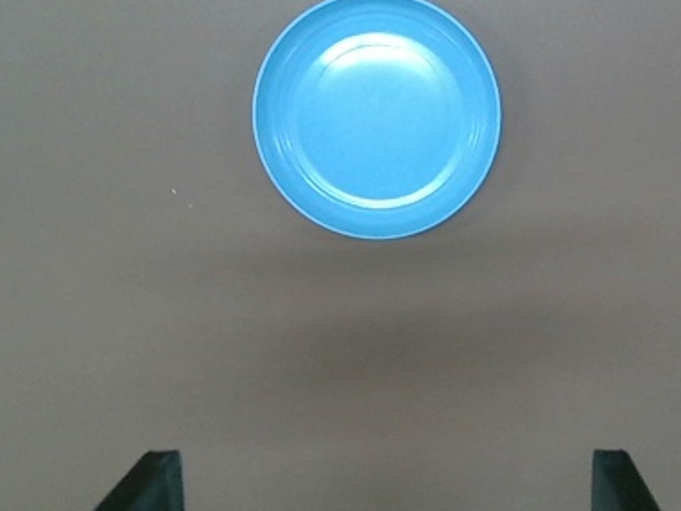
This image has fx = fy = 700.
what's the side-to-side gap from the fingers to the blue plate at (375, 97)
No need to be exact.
4 cm to the left
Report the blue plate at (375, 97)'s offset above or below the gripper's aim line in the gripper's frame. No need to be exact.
11 cm up
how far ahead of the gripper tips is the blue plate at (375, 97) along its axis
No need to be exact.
approximately 41 cm
